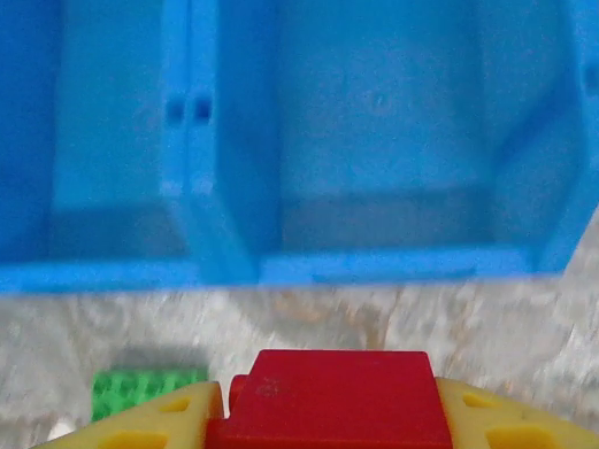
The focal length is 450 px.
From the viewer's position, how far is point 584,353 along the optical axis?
236 millimetres

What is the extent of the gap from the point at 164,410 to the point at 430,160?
8.76 inches

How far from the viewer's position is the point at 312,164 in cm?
27.5

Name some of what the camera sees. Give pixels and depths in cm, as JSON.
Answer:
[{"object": "bin", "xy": [411, 266], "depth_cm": 20.5}, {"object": "red brick", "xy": [336, 403], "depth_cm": 7.1}]

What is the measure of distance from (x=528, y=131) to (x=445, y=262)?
6.9cm

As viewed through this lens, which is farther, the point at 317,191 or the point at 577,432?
the point at 317,191

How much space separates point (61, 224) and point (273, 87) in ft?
0.536

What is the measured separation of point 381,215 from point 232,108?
0.112 meters

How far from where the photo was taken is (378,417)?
0.068 metres

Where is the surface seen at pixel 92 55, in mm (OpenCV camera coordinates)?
(-140, -115, 313)

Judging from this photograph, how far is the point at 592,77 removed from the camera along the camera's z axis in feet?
0.486

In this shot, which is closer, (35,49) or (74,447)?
(74,447)

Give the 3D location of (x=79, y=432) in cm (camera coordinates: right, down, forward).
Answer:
(-3.5, 3.3, 7.1)

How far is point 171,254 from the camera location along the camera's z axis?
282mm

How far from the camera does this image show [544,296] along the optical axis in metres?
0.244

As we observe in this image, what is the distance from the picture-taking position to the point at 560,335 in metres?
0.240

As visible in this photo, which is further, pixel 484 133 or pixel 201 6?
pixel 484 133

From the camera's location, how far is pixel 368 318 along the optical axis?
0.850 feet
